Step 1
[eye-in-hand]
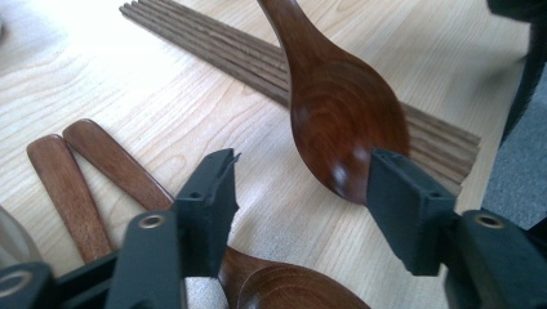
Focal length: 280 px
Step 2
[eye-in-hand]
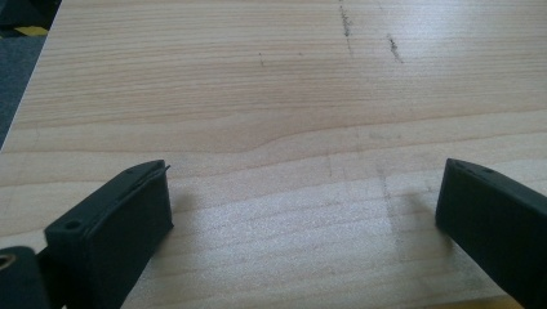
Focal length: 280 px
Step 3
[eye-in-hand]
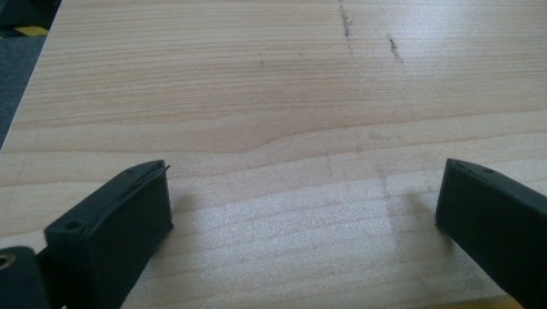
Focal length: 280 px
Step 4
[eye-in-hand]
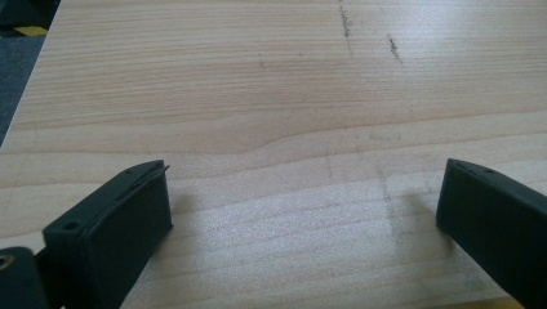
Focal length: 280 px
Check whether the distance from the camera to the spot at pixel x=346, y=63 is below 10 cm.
Nope
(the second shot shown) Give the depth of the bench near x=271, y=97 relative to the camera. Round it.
12 cm
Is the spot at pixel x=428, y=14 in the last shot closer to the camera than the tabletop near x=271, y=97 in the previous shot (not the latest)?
Nope
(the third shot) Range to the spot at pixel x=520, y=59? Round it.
13 cm
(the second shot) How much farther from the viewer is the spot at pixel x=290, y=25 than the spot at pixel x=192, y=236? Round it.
5 cm
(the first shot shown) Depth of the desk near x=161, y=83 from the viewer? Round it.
17 cm
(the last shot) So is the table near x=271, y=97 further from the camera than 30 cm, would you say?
Nope
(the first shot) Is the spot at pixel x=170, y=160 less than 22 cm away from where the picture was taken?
Yep
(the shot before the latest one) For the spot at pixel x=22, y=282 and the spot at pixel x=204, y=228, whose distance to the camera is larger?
The spot at pixel x=204, y=228
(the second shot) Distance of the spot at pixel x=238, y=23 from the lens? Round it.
14 cm
